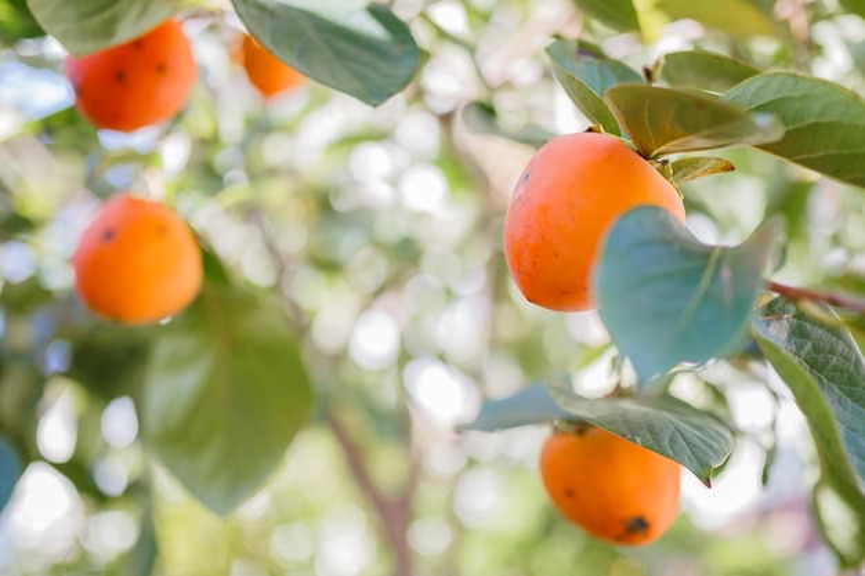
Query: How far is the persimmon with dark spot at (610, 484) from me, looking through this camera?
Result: 0.623 m.
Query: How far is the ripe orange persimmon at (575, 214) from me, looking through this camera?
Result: 0.500 m.
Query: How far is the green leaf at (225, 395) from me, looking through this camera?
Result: 0.831 m.
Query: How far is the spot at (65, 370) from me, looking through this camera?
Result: 0.949 m.
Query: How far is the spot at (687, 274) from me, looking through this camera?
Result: 0.471 m.
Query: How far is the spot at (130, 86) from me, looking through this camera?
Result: 0.680 m.
